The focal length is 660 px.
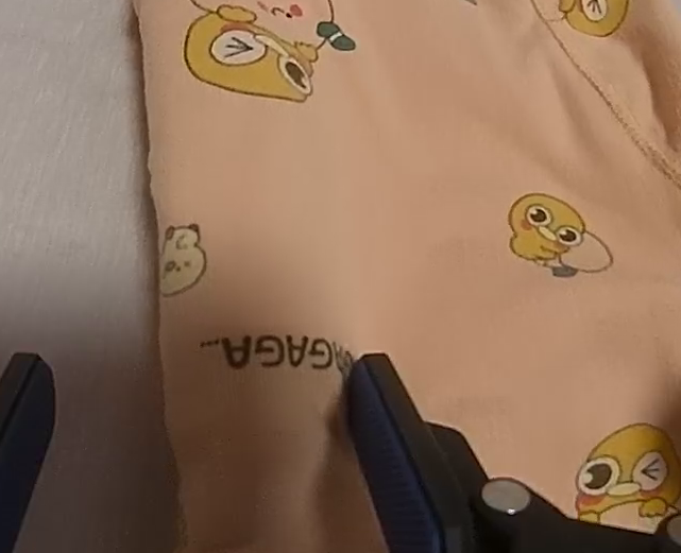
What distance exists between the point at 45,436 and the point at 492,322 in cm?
9.2

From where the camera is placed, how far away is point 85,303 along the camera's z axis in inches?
5.27

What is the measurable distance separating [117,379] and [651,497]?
12.5cm

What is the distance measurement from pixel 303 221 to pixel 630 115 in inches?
3.88

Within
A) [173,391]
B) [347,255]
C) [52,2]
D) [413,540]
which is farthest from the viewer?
[52,2]

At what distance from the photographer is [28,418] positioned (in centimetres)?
9.3

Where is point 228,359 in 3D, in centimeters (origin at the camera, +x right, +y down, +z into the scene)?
(-1.8, 1.4, 10.8)

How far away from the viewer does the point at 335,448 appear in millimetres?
110

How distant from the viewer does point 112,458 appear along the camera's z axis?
0.12 metres

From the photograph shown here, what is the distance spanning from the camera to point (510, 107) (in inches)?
6.41

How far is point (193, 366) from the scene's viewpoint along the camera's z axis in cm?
10.8

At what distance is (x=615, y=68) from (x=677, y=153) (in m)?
0.03

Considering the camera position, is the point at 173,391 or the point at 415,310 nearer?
the point at 173,391

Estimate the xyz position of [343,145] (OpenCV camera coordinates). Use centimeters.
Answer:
(0.1, -2.8, 13.9)

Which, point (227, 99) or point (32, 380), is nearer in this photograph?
point (32, 380)

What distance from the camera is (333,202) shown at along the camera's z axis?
0.13 meters

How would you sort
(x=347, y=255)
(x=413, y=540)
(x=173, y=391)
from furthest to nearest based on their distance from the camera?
(x=347, y=255)
(x=173, y=391)
(x=413, y=540)

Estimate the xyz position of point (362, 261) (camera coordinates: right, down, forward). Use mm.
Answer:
(5, -3, 132)

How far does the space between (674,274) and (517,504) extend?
0.09 m

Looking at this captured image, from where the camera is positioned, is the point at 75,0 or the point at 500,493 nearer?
the point at 500,493

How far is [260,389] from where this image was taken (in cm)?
10.8

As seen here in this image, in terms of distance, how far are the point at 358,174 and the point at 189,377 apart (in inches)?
2.28

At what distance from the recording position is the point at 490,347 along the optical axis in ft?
0.45
